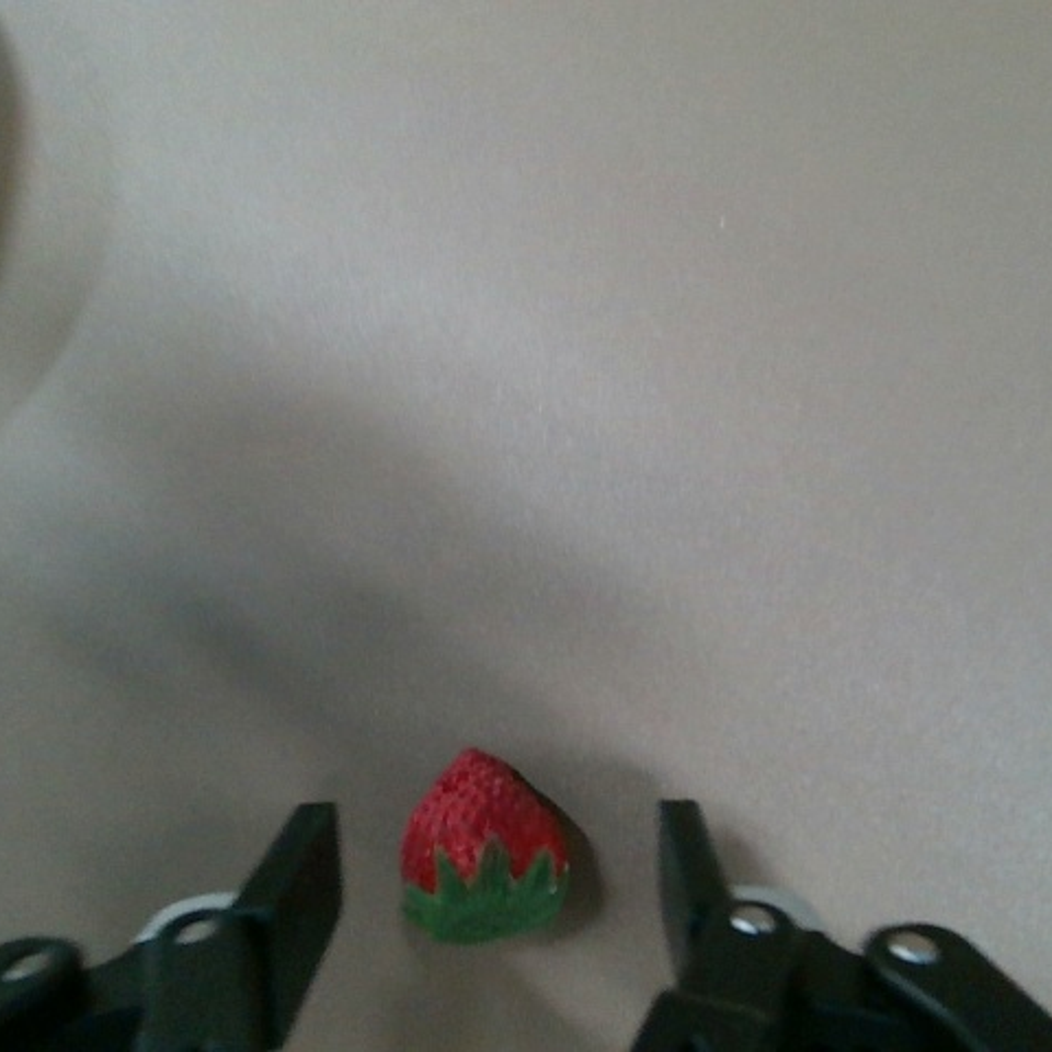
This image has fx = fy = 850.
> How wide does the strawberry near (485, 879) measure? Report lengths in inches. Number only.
1.3
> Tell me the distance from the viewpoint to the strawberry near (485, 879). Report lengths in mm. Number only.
159
